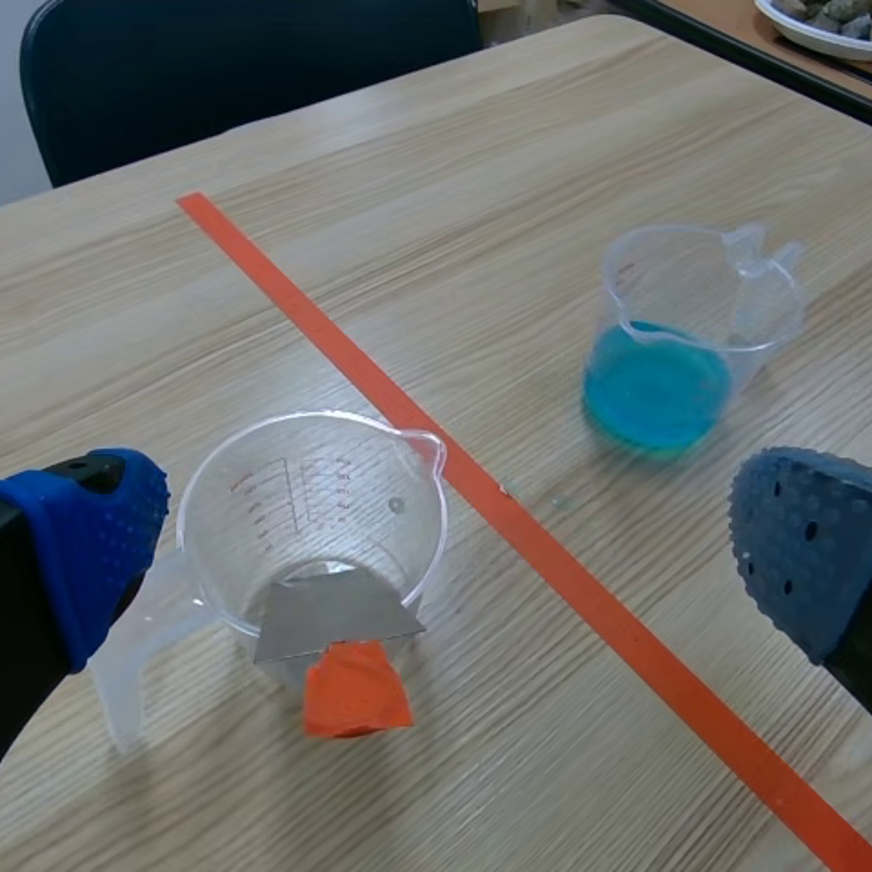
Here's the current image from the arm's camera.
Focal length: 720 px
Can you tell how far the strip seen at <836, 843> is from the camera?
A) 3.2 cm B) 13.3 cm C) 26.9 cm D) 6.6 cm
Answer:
C) 26.9 cm
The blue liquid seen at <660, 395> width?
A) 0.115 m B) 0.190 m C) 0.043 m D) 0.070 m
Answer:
D) 0.070 m
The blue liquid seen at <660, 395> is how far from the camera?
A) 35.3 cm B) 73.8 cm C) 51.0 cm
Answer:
A) 35.3 cm
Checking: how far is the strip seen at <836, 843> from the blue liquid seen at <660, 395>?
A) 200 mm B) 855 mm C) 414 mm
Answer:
A) 200 mm
